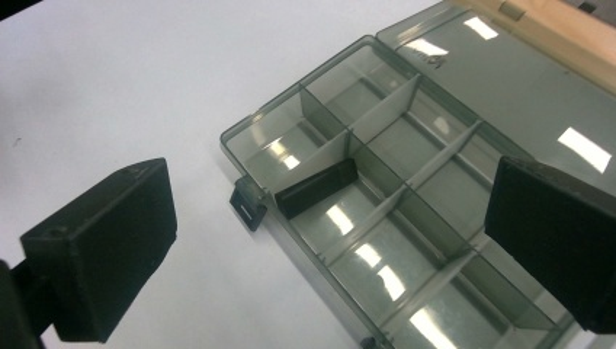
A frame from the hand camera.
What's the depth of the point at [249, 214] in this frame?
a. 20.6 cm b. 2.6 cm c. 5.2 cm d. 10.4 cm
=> a
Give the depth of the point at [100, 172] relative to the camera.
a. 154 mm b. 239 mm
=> b
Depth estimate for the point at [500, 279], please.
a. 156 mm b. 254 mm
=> a
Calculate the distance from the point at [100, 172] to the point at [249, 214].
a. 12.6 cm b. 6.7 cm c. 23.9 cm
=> a
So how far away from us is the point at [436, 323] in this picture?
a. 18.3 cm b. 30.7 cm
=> a
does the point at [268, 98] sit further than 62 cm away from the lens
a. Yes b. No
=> b
